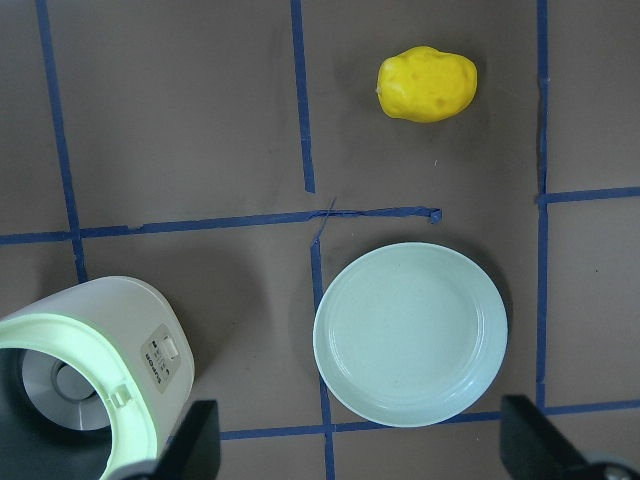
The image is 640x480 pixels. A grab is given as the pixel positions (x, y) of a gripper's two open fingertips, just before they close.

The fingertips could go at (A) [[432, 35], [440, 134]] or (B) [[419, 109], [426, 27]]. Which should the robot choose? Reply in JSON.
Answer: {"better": "A", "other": "finger_hits_object"}

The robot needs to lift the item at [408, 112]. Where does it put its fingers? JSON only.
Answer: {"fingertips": [[420, 133], [427, 38]]}

